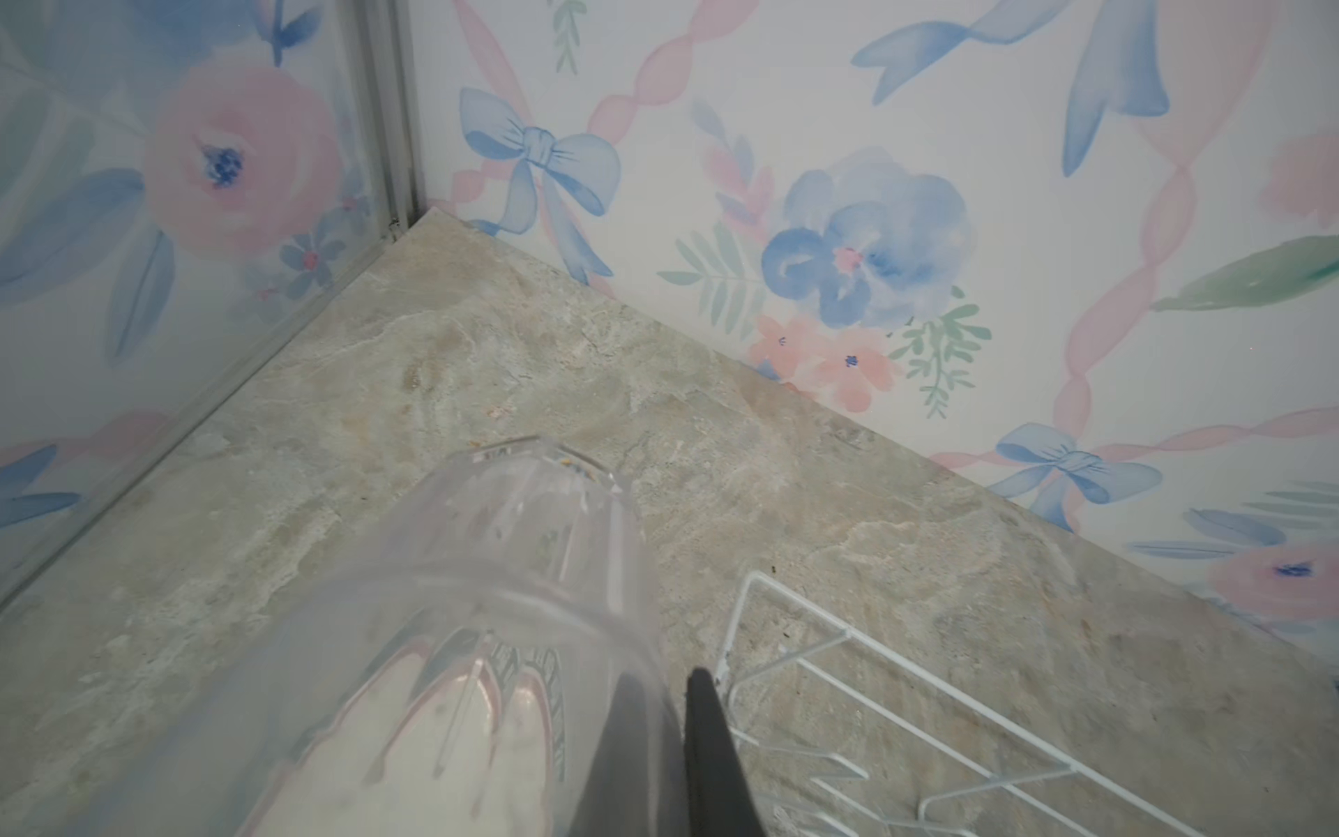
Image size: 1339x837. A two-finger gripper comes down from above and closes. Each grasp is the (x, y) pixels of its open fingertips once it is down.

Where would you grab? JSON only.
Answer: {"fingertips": [[854, 619], [857, 661]]}

